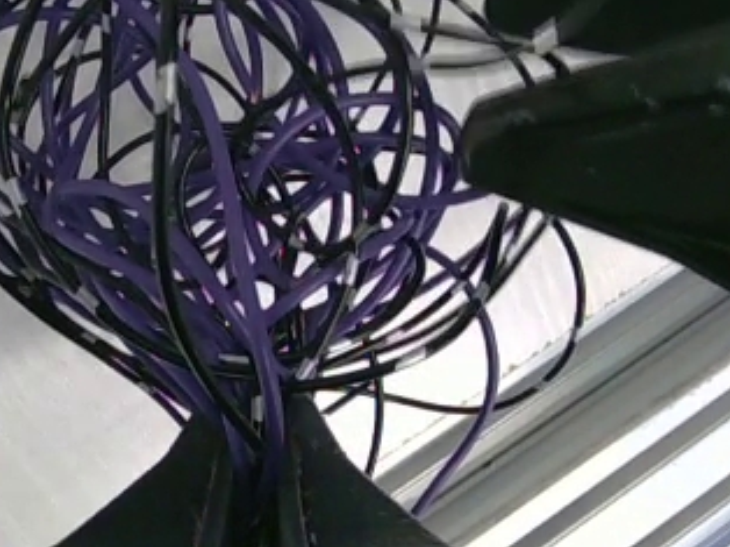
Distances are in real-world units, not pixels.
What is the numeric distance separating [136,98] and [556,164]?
0.312 feet

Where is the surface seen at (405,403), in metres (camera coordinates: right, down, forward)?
(0.008, 0.033, 0.231)

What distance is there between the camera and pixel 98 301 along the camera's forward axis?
124 millimetres

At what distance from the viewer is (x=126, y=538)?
0.082 m

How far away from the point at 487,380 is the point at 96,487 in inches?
4.06

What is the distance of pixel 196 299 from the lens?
4.65 inches

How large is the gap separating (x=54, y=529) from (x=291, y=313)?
0.358 feet

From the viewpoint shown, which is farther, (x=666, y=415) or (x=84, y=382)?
(x=666, y=415)

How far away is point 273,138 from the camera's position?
0.407 feet

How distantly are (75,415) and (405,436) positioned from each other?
8.5 cm

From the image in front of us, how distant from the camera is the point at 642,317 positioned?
0.261 m

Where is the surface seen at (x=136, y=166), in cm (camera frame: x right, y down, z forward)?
(-4.6, -2.1, 17.4)

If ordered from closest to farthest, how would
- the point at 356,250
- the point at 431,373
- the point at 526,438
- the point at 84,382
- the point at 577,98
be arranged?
the point at 577,98, the point at 356,250, the point at 84,382, the point at 431,373, the point at 526,438

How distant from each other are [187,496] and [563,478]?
0.188m

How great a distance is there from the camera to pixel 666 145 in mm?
95

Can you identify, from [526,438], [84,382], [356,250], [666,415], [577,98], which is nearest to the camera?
[577,98]

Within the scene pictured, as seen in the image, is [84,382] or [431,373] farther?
[431,373]

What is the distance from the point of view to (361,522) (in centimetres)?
8.8

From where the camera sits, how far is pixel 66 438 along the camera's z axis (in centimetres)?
19.4

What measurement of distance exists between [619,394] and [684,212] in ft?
0.568

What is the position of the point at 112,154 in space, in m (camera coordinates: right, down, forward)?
(-0.049, -0.022, 0.169)

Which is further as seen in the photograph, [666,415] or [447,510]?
[666,415]

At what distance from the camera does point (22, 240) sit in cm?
13.1
